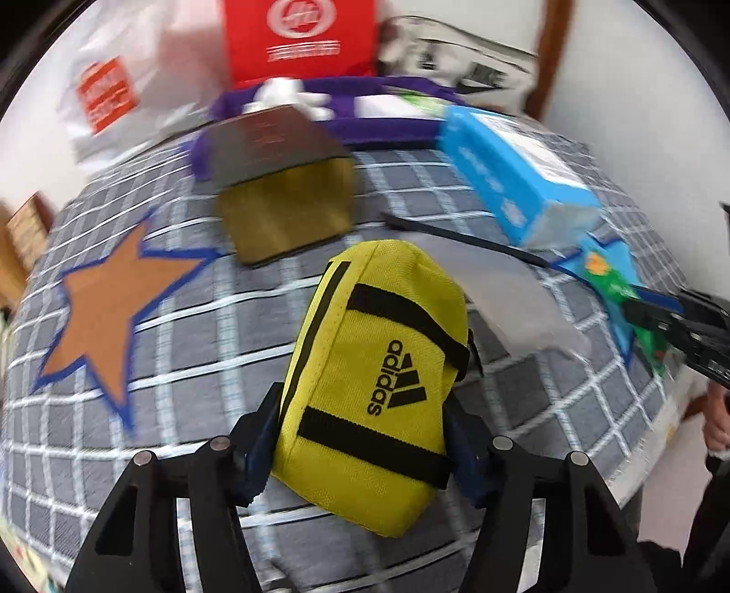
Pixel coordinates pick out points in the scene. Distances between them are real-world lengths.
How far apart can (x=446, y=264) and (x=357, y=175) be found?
0.381 feet

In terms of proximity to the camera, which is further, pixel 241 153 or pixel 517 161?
pixel 517 161

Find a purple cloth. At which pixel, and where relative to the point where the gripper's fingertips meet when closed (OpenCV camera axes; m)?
(395, 132), offset (0.034, -0.216, 0.100)

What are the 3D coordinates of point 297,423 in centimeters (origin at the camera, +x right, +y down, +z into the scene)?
(-2.0, 3.4, 8.3)

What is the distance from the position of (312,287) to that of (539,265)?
16.6cm

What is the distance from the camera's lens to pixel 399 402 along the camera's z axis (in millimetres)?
86

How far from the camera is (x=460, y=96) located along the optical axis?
36.3 cm

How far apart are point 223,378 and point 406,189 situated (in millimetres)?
195

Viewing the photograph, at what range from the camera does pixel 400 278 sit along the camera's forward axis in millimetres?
95

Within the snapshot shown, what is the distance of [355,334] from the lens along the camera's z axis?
0.291 feet

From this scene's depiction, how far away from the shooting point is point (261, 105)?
0.766 feet

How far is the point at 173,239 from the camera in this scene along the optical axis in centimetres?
17.0

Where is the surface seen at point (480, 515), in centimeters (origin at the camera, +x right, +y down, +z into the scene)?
(5.8, 9.5, 10.1)

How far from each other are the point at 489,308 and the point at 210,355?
0.163m

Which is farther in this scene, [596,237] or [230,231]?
[596,237]

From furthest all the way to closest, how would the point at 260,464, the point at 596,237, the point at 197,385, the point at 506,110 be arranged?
the point at 506,110 → the point at 596,237 → the point at 197,385 → the point at 260,464

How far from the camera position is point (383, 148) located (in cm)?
24.7

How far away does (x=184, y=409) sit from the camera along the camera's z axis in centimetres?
11.9
